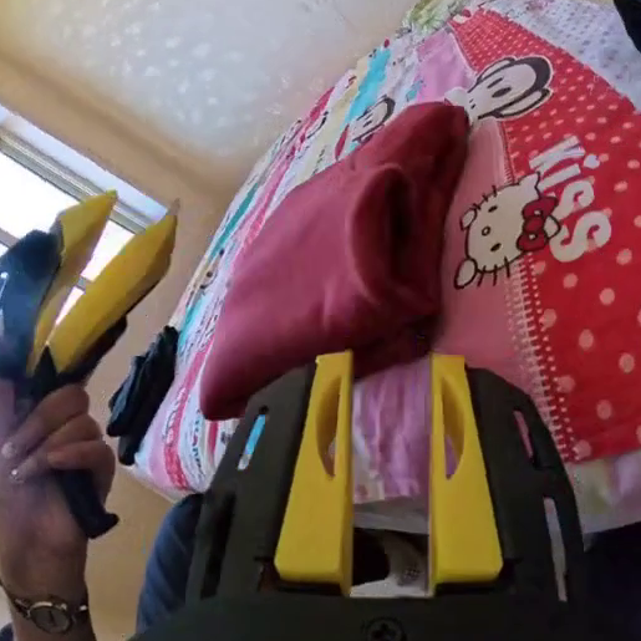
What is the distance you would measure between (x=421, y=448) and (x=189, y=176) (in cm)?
234.1

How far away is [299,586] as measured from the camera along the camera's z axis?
0.06 meters

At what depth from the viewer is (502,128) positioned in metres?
0.27

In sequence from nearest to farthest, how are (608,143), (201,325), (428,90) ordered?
(608,143), (428,90), (201,325)

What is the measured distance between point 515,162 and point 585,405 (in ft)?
0.60

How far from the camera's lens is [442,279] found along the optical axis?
0.21 m

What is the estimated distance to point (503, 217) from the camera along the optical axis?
0.634 feet

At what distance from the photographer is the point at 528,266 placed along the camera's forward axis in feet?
0.52

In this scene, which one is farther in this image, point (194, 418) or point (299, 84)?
point (299, 84)

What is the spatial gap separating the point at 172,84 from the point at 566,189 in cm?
212.2

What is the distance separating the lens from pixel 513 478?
64 millimetres

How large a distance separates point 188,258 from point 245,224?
1.05 m

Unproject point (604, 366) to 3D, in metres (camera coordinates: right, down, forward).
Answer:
(0.117, 0.016, 0.112)

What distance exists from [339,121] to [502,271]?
83.0 cm

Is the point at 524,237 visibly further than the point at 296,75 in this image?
No

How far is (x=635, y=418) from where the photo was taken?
9.8cm

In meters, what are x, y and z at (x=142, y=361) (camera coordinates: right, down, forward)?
(-0.472, 0.095, 0.869)

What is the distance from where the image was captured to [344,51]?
52.16 inches

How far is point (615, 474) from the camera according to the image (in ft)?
0.35

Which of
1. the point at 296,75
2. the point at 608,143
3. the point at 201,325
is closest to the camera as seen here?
the point at 608,143

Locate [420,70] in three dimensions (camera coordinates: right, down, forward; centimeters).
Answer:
(18.1, -52.9, 61.5)

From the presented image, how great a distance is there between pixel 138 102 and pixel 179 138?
34.9cm

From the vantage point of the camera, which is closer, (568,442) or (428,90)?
(568,442)
